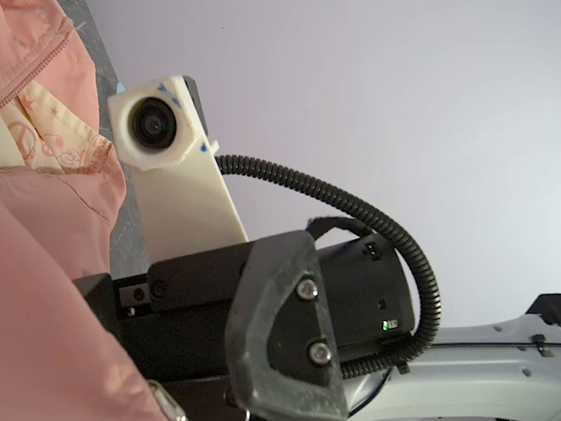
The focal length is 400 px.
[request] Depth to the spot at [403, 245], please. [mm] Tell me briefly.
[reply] The spot at [403, 245] appears at a camera distance of 197 millimetres.
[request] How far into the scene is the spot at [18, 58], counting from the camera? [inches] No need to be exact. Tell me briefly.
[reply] From where the picture was taken, the spot at [18, 58] is about 11 inches away.
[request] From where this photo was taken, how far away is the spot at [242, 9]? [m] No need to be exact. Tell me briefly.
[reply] The range from the camera to the spot at [242, 9] is 0.70 metres.
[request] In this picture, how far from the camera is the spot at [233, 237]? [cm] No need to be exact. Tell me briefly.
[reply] From the viewpoint of this photo, the spot at [233, 237] is 15 centimetres away.
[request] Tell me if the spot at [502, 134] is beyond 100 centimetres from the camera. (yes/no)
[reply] No.
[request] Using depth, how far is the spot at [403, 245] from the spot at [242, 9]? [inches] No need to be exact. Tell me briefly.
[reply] The spot at [403, 245] and the spot at [242, 9] sit about 24 inches from each other.
